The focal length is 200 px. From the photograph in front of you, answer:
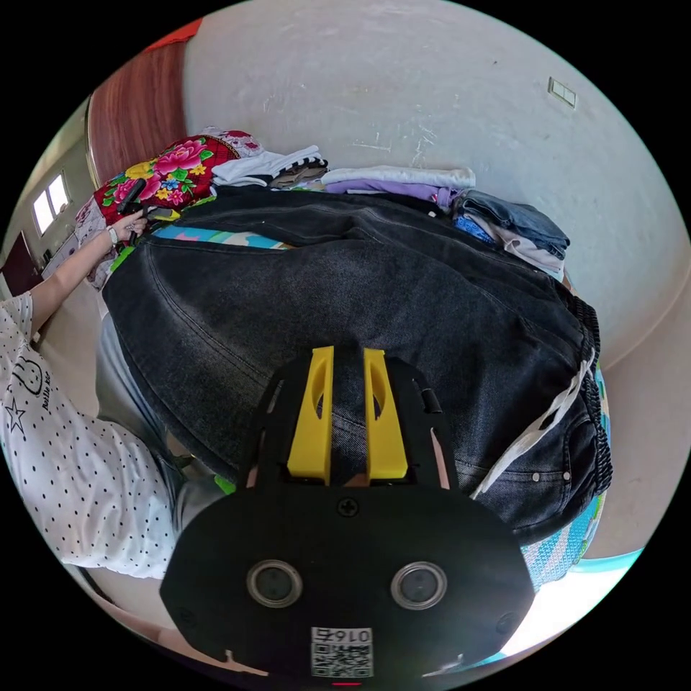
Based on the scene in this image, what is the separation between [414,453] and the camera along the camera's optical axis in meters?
0.063

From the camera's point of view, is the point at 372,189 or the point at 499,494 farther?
the point at 372,189

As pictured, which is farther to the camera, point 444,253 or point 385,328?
point 444,253

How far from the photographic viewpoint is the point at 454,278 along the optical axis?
22.6 centimetres

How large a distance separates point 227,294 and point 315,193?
470 millimetres

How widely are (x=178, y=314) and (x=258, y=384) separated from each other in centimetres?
19.8

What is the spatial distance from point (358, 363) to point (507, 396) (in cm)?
17.8

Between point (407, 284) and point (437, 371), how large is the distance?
0.347 feet

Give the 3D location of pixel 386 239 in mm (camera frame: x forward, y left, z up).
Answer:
(288, -60, 175)

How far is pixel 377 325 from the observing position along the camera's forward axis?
22.0 centimetres

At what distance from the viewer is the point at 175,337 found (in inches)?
8.69

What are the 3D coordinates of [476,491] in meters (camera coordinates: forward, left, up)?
(0.138, -0.120, -0.131)

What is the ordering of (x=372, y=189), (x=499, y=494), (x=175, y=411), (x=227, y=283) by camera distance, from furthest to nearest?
(x=372, y=189) > (x=227, y=283) > (x=175, y=411) > (x=499, y=494)

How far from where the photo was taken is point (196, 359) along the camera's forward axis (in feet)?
0.675

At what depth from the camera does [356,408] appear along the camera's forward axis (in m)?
0.186

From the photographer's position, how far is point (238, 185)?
0.532 meters

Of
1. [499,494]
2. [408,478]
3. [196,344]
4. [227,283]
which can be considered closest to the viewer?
[408,478]

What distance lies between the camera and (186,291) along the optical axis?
10.85 inches

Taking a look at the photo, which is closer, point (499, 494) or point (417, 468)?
point (417, 468)

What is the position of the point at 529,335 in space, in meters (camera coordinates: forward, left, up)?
(0.213, -0.251, 0.022)

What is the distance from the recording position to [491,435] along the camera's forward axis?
169 mm

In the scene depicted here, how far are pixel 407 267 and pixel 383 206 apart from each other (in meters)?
0.372

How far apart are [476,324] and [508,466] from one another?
0.173 meters
